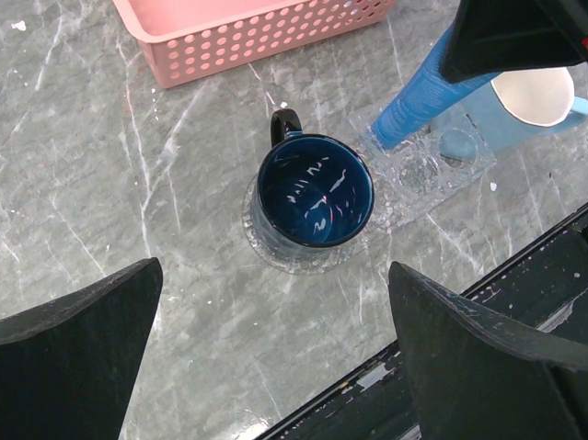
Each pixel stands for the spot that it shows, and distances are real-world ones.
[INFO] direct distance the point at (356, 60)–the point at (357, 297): 10 in.
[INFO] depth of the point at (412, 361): 5 in.
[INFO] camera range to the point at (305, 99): 16 in.
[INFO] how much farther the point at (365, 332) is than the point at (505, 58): 6 in.
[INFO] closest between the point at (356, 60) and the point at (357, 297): The point at (357, 297).
